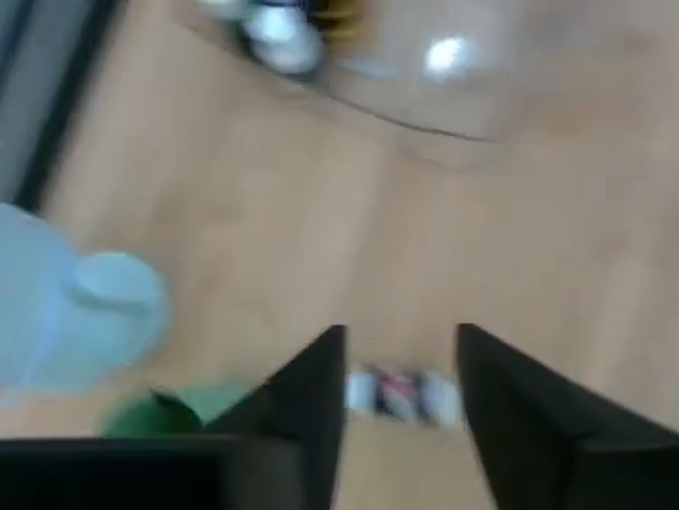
Moving forward 8.6 cm along where it's aimed, does the hand stay short of the small bottle?
(a) Yes
(b) No
(a) Yes
Homework: given the wrist camera view, must the robot's hand move up or down to point directly at the small bottle?
(a) down
(b) up
(a) down
